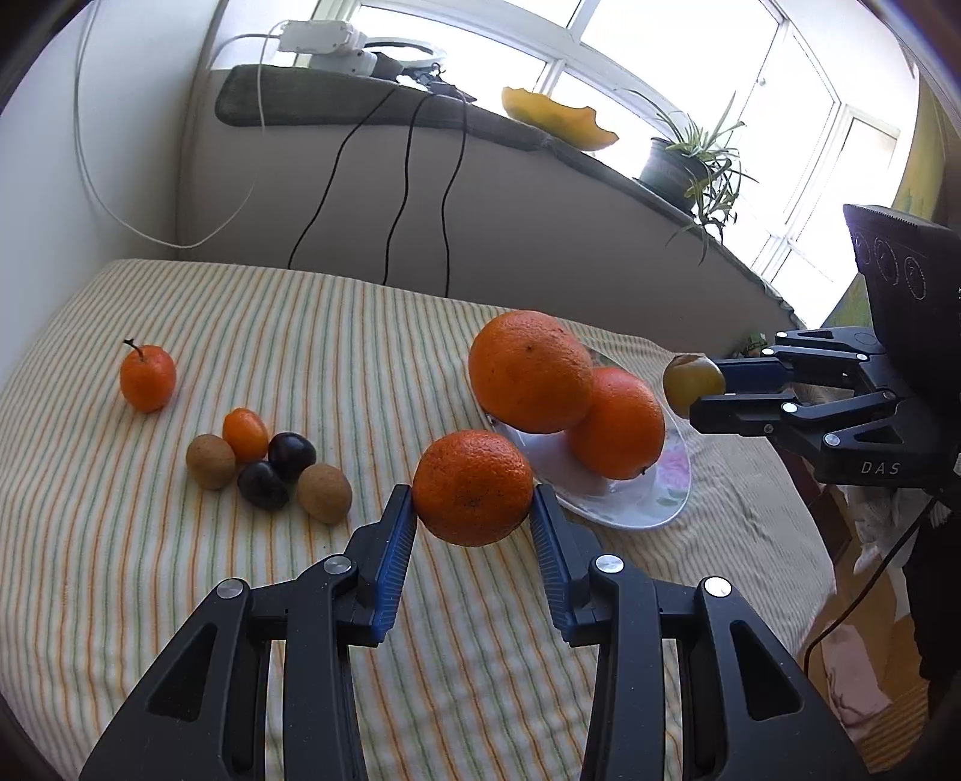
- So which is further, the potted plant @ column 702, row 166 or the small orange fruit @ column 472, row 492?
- the potted plant
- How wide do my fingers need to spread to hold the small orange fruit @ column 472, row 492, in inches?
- ~1.4 inches
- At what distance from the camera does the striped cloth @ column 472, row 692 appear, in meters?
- ~0.119 meters
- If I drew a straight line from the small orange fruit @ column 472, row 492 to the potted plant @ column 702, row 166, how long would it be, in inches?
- ~24.8 inches
